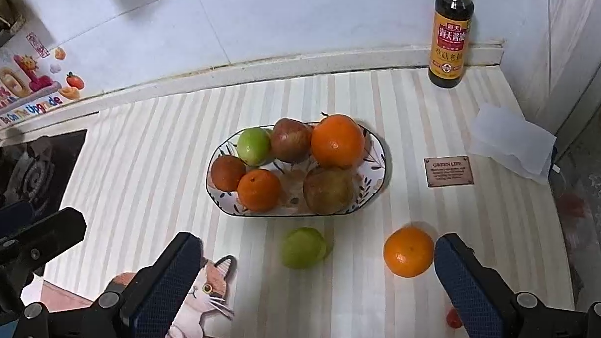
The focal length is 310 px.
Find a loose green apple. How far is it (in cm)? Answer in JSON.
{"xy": [304, 248], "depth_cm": 36.0}
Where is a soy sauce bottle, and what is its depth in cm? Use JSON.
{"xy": [451, 32], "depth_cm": 41.5}
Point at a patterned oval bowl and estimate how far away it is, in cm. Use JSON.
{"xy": [380, 173], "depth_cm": 42.1}
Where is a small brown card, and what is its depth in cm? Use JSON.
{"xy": [448, 171], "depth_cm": 43.1}
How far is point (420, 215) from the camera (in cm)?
40.4
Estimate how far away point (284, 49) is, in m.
0.548
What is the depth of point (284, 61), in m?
0.558
